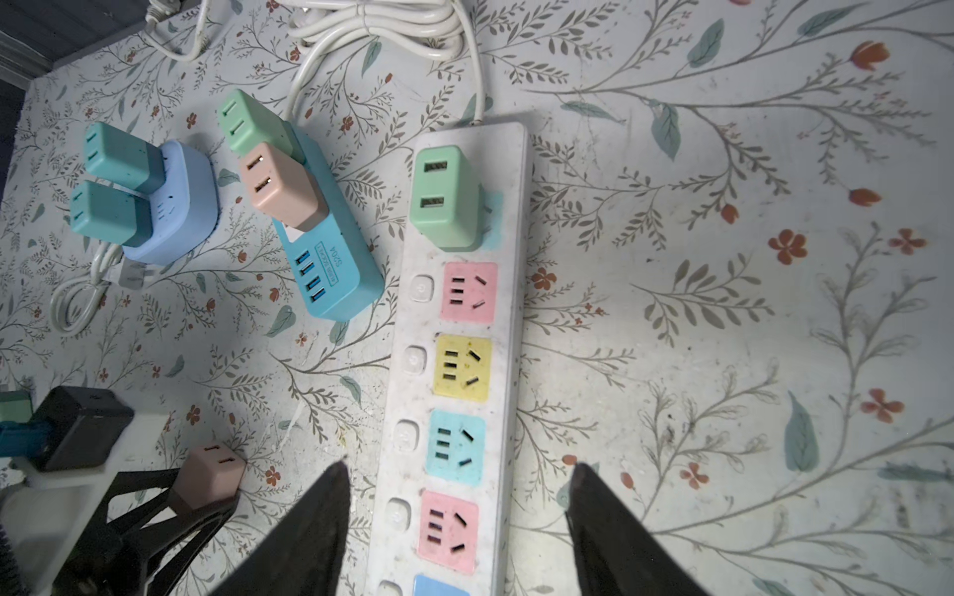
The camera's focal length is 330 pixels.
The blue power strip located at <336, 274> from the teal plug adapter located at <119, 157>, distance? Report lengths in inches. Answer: Roughly 9 inches.
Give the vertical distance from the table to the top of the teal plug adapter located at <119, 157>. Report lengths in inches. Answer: Roughly 3 inches.
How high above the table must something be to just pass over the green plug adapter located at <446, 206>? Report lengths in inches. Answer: Roughly 3 inches.
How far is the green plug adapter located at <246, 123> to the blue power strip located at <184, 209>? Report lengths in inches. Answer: Roughly 5 inches.
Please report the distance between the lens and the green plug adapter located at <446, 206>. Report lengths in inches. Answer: Roughly 6 inches.
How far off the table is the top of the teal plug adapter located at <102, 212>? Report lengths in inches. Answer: Roughly 3 inches.
